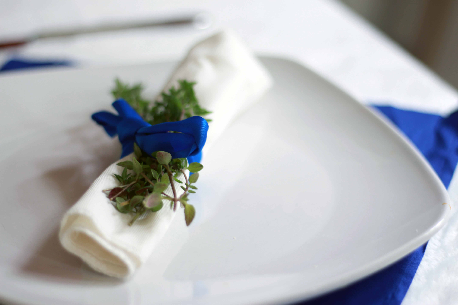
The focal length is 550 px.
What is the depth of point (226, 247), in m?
0.32
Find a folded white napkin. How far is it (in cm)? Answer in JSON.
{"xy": [139, 239], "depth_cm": 29.6}
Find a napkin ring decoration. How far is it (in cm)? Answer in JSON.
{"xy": [154, 160], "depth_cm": 34.0}
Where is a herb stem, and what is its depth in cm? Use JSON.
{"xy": [172, 186], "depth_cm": 31.3}
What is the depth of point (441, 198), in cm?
34.4
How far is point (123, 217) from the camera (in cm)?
30.7
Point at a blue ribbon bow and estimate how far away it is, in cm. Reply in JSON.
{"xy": [154, 132], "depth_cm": 34.0}
